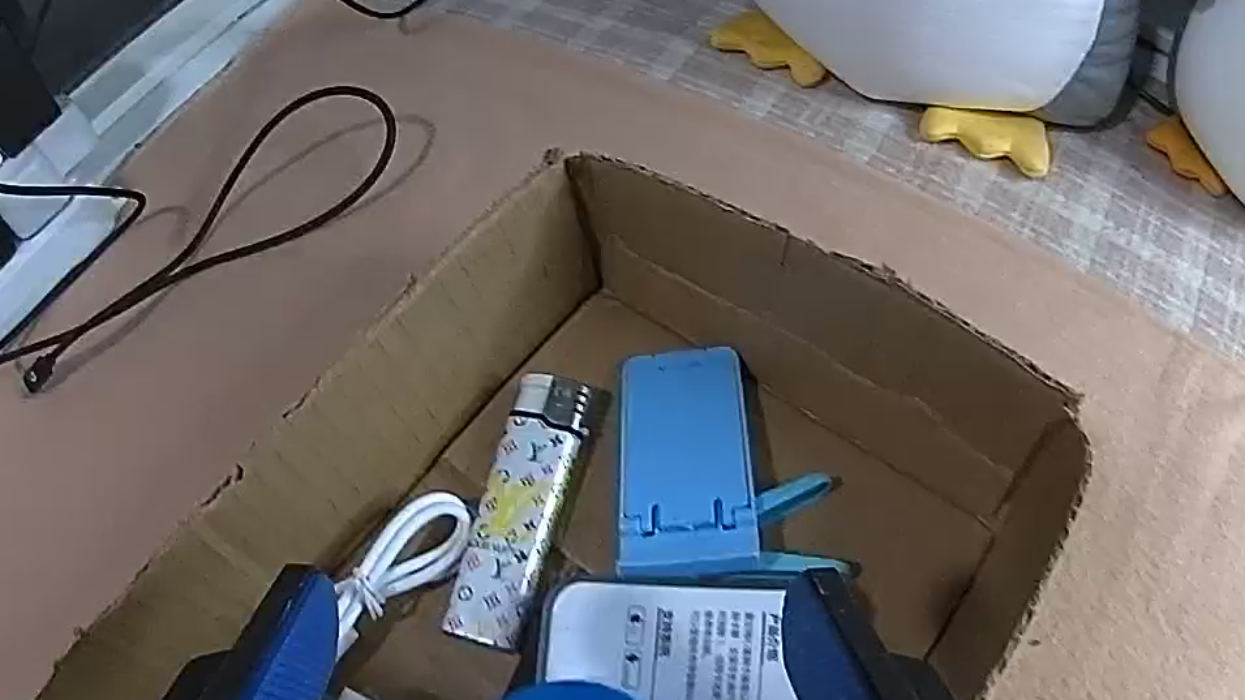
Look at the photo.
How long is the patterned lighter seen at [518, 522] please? approx. 3.3 in
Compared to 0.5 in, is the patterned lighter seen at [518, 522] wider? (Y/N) Y
